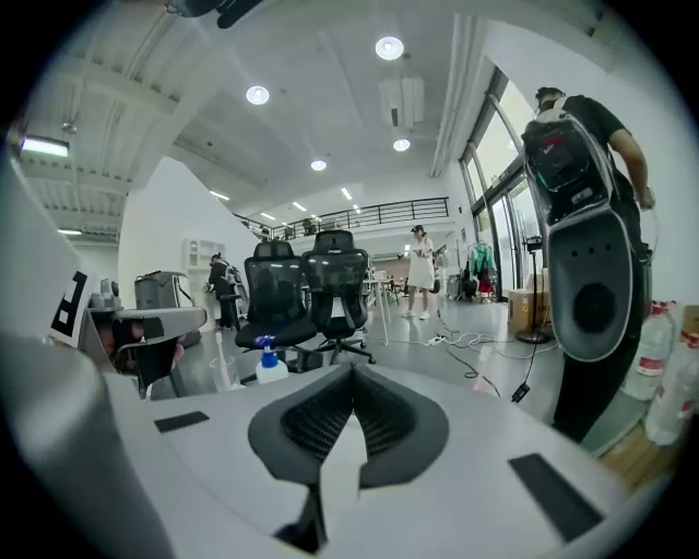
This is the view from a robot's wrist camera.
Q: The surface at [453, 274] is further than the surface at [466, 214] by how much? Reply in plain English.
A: The difference in camera distance, the surface at [453, 274] minus the surface at [466, 214], is 0.67 m.
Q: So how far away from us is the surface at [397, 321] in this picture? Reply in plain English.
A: The distance between the lens and the surface at [397, 321] is 2.76 m.
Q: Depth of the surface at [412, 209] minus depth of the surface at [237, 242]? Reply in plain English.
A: The difference in camera distance, the surface at [412, 209] minus the surface at [237, 242], is 1.87 m.
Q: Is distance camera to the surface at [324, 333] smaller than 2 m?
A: Yep.
